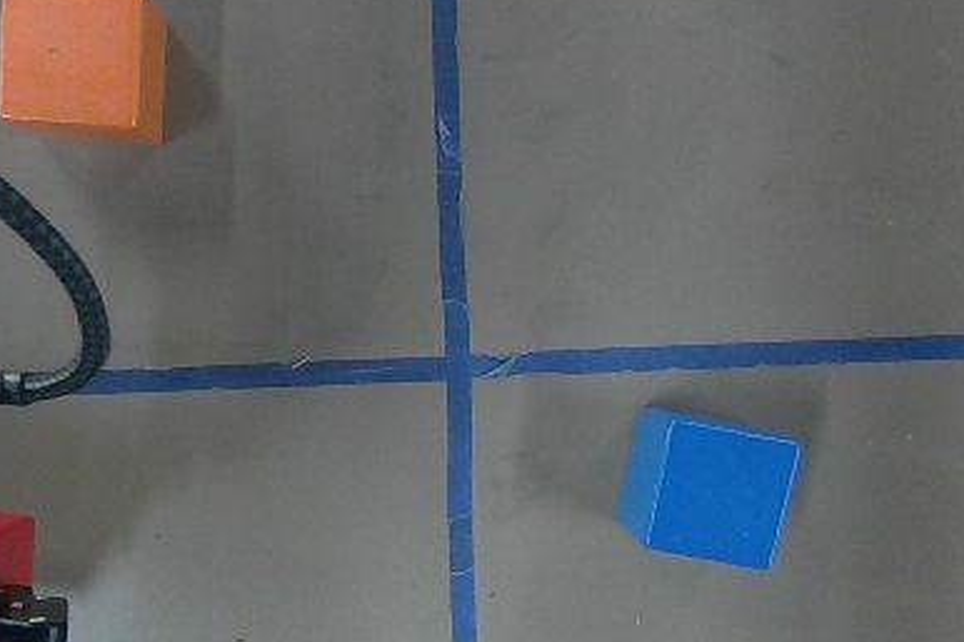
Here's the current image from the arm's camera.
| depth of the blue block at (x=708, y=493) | 0.422 m |
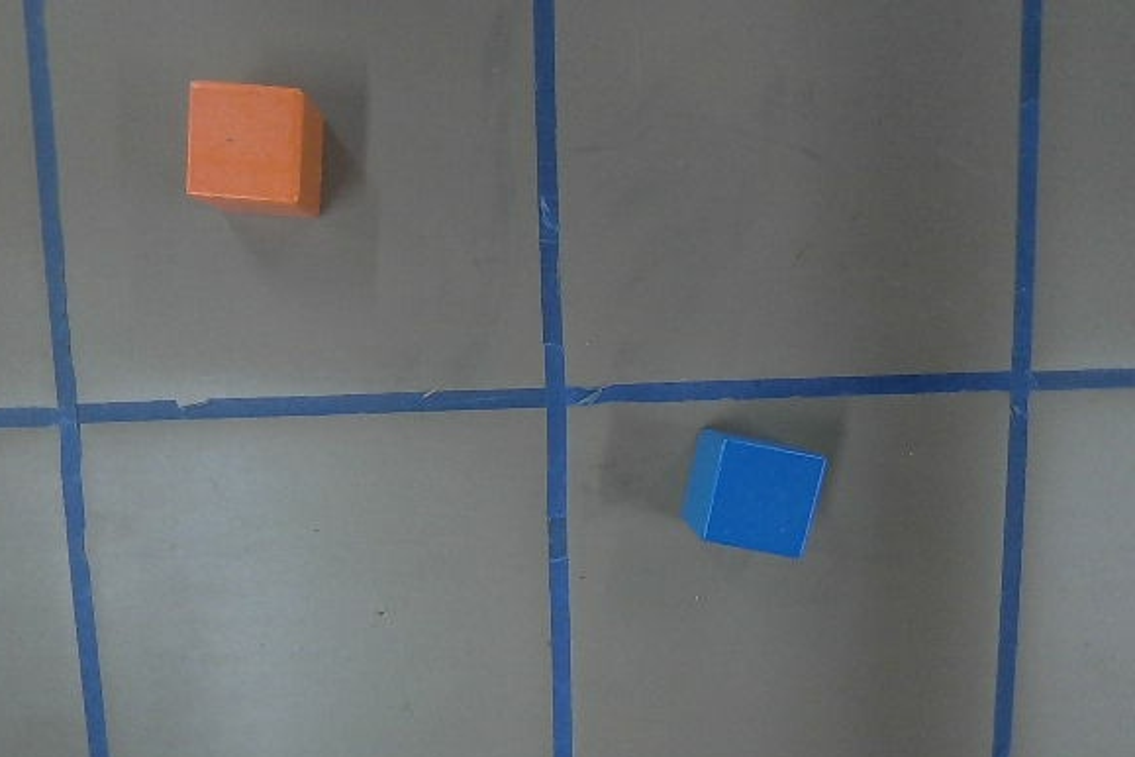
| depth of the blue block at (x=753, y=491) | 0.418 m |
